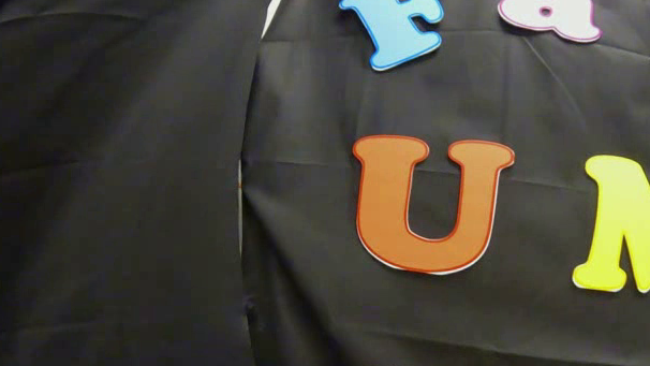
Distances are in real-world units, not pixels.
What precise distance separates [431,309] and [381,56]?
63.3cm

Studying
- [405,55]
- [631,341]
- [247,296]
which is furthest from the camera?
[247,296]

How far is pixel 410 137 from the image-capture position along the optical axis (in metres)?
0.677

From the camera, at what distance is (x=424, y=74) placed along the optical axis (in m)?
0.685

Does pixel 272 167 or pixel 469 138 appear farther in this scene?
pixel 272 167

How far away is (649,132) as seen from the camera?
0.449 m

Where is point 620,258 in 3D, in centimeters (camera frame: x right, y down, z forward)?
(54.7, 12.6, 44.8)

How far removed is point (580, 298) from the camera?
470 mm

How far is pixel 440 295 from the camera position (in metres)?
0.596

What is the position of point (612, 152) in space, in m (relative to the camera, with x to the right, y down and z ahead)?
(0.532, -0.110, 0.488)

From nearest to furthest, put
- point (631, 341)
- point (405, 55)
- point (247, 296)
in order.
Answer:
1. point (631, 341)
2. point (405, 55)
3. point (247, 296)

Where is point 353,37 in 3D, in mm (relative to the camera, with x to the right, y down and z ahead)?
(41, -409, 766)

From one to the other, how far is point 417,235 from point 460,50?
1.525ft

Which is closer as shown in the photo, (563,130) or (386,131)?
(563,130)

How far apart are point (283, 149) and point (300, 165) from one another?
0.061 meters

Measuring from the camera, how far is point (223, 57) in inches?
28.88

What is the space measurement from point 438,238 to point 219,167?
0.499 m

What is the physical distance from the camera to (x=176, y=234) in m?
0.671

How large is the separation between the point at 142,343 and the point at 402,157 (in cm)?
70.6

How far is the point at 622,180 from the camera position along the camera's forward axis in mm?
471

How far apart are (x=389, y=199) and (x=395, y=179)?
46 millimetres

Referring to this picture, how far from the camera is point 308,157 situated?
2.461ft

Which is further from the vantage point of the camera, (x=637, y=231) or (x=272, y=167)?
(x=272, y=167)
